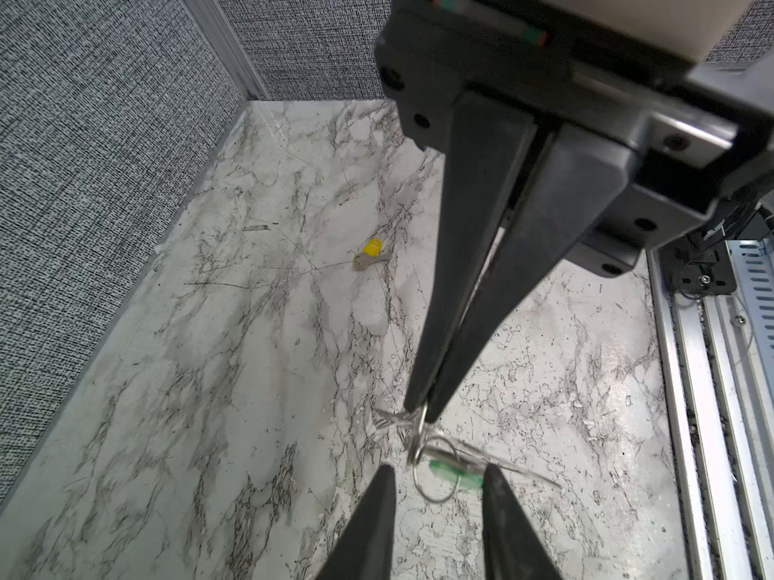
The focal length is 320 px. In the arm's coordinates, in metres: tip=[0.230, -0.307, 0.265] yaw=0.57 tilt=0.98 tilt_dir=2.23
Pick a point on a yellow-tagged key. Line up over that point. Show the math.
Yellow-tagged key: pixel (371, 250)
Spot straight below the gripper: (466, 489)
Offset right in the picture ≈ -0.117 m
Offset up in the picture ≈ 0.275 m
Picture right, in the arm's axes = (cos(yaw), sin(yaw)) = (cos(0.57), sin(0.57)) = (0.842, 0.540)
Picture up, in the arm's axes = (-sin(yaw), cos(yaw)) = (-0.540, 0.842)
Move = offset right · picture right + offset up · picture up = -0.117 · (0.842, 0.540) + 0.275 · (-0.540, 0.842) = (-0.247, 0.168) m
Target = tip + move = (0.230, -0.307) + (-0.247, 0.168) = (-0.017, -0.139) m
Distance to move = √((-0.247)² + 0.168²) = 0.299 m
Lined up before moving (within 0.02 m)? 0.299 ≥ 0.02, so no
